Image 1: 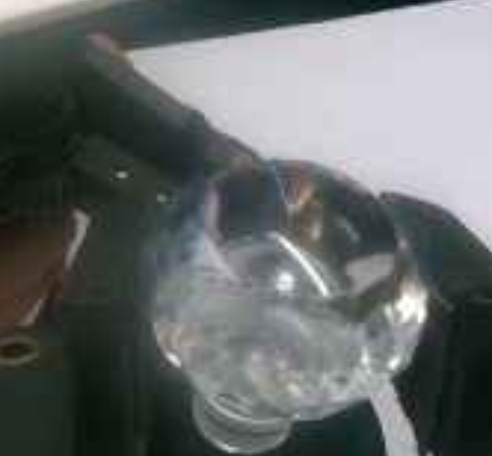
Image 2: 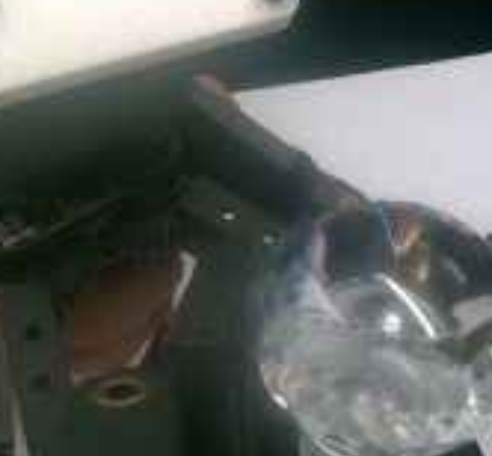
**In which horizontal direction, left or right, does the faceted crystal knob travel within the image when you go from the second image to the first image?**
Left

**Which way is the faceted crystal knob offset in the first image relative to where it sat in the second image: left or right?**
Left

